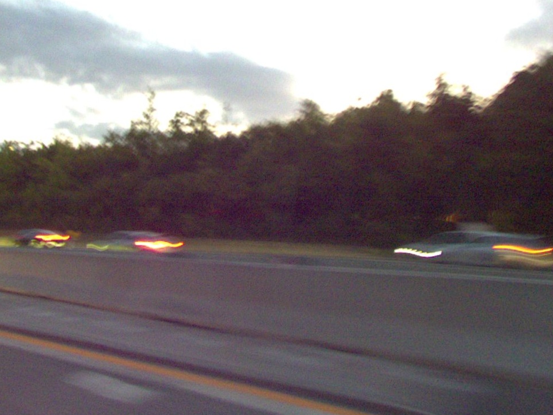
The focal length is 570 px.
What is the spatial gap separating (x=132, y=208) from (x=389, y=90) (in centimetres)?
2409

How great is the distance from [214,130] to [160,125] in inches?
294

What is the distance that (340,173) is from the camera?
42171 millimetres

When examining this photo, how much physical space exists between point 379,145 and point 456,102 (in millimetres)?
5002

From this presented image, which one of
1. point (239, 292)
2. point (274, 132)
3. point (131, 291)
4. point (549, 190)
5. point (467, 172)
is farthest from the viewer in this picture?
point (274, 132)

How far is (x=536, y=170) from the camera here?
110 feet

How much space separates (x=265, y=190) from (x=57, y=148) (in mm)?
32618

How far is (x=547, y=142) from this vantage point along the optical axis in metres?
31.9

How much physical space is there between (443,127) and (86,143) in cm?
4260

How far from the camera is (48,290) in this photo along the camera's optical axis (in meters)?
9.81

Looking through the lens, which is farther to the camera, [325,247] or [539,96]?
[325,247]

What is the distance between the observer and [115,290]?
8.65m

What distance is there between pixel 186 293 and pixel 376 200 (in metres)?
30.8

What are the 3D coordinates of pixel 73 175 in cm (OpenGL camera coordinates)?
(-2446, 379, -6666)

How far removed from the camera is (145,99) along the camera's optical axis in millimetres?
63212

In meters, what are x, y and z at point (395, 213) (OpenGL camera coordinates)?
(7.16, -0.34, -36.90)

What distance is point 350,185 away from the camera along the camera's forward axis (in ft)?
127

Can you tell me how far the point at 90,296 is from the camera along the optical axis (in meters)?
8.90

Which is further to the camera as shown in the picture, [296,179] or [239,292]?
[296,179]

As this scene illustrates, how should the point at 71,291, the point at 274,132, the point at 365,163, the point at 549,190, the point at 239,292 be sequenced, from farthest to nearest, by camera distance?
the point at 274,132 > the point at 365,163 > the point at 549,190 > the point at 71,291 > the point at 239,292

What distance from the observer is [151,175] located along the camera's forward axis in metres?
56.6

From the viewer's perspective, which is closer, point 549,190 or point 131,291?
point 131,291

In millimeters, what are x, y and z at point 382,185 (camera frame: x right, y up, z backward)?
(6312, 1325, -36294)
